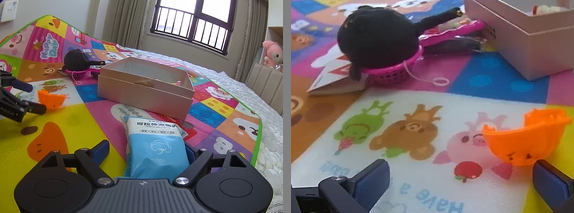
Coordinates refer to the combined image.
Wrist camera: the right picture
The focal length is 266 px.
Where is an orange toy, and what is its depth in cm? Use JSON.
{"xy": [525, 136], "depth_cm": 14.9}
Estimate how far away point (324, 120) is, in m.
0.24
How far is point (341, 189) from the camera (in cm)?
8.6
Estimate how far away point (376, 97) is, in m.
0.27
